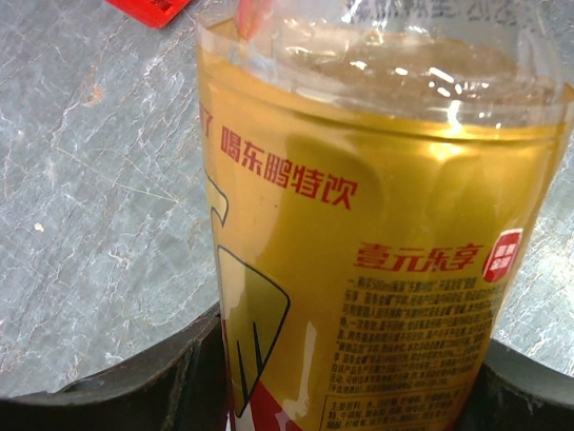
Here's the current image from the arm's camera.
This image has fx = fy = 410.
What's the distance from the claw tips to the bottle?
Around 0.103 m, I'd say.
